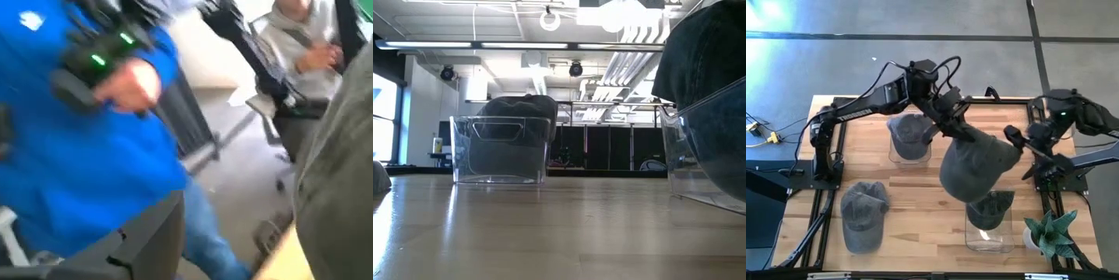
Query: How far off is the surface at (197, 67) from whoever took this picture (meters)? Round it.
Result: 3.7 metres
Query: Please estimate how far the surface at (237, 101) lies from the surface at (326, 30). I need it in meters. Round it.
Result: 1.9 metres
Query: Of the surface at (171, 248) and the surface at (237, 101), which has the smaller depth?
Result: the surface at (171, 248)
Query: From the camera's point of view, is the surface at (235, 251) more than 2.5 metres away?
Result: no
